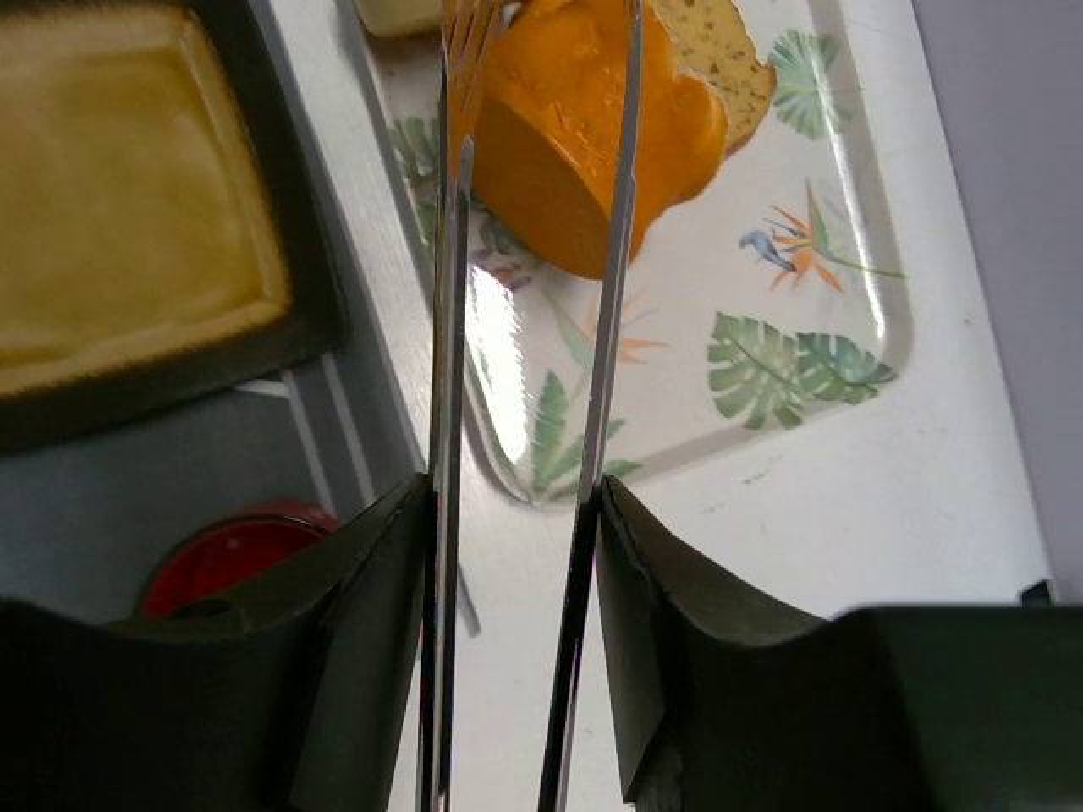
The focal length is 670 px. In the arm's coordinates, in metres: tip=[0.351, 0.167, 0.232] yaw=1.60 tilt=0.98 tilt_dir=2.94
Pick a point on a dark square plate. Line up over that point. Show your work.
Dark square plate: at (43, 415)
Going straight down, the gripper lands at: (400, 465)
Offset right in the image ≈ -0.156 m
Offset up in the image ≈ 0.022 m
Image right, in the arm's axes = (cos(yaw), sin(yaw)) = (cos(1.60), sin(1.60)) = (-0.029, 1.000)
Image up, in the arm's axes = (-sin(yaw), cos(yaw)) = (-1.000, -0.029)
Move = offset right · image right + offset up · image up = -0.156 · (-0.029, 1.000) + 0.022 · (-1.000, -0.029) = (-0.017, -0.157) m
New position = tip + move = (0.351, 0.167) + (-0.017, -0.157) = (0.334, 0.010) m
Distance to move = √((-0.017)² + (-0.157)²) = 0.158 m
Lined up already (within 0.02 m)? 0.158 ≥ 0.02, so no
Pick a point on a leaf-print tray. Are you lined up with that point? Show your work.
Leaf-print tray: at (765, 320)
Going straight down, the gripper lands at: (400, 465)
Offset right in the image ≈ 0.226 m
Offset up in the image ≈ 0.091 m
Image right, in the arm's axes = (cos(yaw), sin(yaw)) = (cos(1.60), sin(1.60)) = (-0.029, 1.000)
Image up, in the arm's axes = (-sin(yaw), cos(yaw)) = (-1.000, -0.029)
Move = offset right · image right + offset up · image up = 0.226 · (-0.029, 1.000) + 0.091 · (-1.000, -0.029) = (-0.098, 0.223) m
New position = tip + move = (0.351, 0.167) + (-0.098, 0.223) = (0.253, 0.390) m
Distance to move = √((-0.098)² + 0.223²) = 0.244 m
Lined up (within 0.02 m)? 0.244 ≥ 0.02, so no
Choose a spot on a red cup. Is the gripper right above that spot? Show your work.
Red cup: at (230, 550)
Going straight down, the gripper lands at: (400, 465)
Offset right in the image ≈ -0.073 m
Offset up in the image ≈ -0.032 m
Image right, in the arm's axes = (cos(yaw), sin(yaw)) = (cos(1.60), sin(1.60)) = (-0.029, 1.000)
Image up, in the arm's axes = (-sin(yaw), cos(yaw)) = (-1.000, -0.029)
Move = offset right · image right + offset up · image up = -0.073 · (-0.029, 1.000) + (-0.032) · (-1.000, -0.029) = (0.034, -0.072) m
New position = tip + move = (0.351, 0.167) + (0.034, -0.072) = (0.385, 0.095) m
Distance to move = √(0.034² + (-0.072)²) = 0.080 m
Lined up (within 0.02 m)? 0.080 ≥ 0.02, so no
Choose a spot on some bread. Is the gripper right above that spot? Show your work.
Bread: at (716, 46)
Going straight down, the gripper lands at: (400, 465)
Offset right in the image ≈ 0.170 m
Offset up in the image ≈ 0.241 m
Image right, in the arm's axes = (cos(yaw), sin(yaw)) = (cos(1.60), sin(1.60)) = (-0.029, 1.000)
Image up, in the arm's axes = (-sin(yaw), cos(yaw)) = (-1.000, -0.029)
Move = offset right · image right + offset up · image up = 0.170 · (-0.029, 1.000) + 0.241 · (-1.000, -0.029) = (-0.246, 0.163) m
New position = tip + move = (0.351, 0.167) + (-0.246, 0.163) = (0.105, 0.330) m
Distance to move = √((-0.246)² + 0.163²) = 0.295 m
Lined up (within 0.02 m)? 0.295 ≥ 0.02, so no
